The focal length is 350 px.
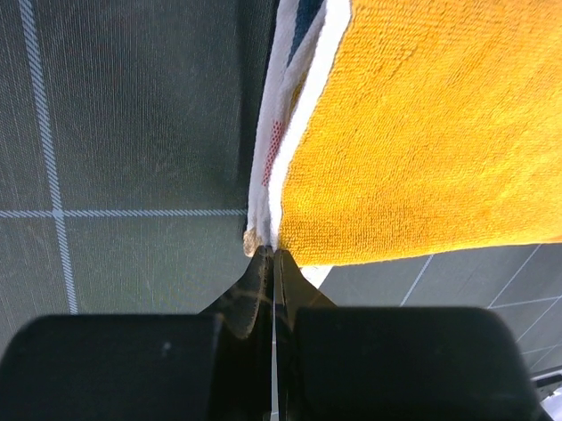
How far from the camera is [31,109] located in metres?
0.111

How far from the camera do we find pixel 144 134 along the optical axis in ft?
0.415

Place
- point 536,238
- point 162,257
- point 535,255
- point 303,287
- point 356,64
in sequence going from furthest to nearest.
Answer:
point 535,255 > point 536,238 > point 162,257 > point 356,64 > point 303,287

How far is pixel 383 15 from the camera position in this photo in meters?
0.113

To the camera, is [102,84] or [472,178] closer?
[102,84]

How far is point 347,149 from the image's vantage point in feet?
0.472

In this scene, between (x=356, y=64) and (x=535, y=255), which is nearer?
(x=356, y=64)

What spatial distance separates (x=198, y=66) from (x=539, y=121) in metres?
0.157

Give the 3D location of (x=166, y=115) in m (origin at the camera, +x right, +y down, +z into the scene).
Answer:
(-0.041, -0.034, 0.125)

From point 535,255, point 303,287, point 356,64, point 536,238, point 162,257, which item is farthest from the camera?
point 535,255

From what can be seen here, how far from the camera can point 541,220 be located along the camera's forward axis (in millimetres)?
201

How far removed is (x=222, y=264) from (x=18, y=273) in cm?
8.6

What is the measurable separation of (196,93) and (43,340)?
106 millimetres

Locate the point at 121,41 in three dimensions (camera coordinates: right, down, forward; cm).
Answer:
(-4.9, -5.2, 10.8)

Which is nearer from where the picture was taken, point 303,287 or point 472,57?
point 303,287

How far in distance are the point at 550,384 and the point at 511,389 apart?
68.9 centimetres

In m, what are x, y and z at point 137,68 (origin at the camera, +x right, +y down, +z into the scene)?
(-0.047, -0.046, 0.114)

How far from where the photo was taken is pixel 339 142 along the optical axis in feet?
0.462

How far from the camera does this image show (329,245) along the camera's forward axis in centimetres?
16.0

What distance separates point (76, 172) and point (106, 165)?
0.011 m

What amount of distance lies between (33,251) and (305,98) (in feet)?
0.403

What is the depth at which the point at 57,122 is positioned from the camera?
4.54 inches

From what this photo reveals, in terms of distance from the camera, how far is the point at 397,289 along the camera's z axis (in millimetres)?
242
